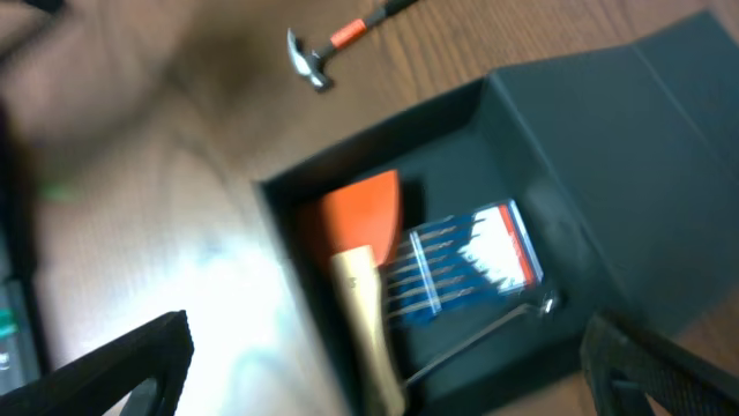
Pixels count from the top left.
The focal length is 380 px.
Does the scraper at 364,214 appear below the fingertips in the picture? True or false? false
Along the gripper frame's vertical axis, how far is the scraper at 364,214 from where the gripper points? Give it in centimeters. 5.6 centimetres down
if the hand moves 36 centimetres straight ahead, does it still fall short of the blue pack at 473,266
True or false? false
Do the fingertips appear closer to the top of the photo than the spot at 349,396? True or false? true
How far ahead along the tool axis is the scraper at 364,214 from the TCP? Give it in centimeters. roughly 19.2 centimetres
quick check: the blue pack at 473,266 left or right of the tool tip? right
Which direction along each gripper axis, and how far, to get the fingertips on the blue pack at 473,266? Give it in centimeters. 8.5 centimetres right, then 9.7 centimetres down, then 18.2 centimetres forward
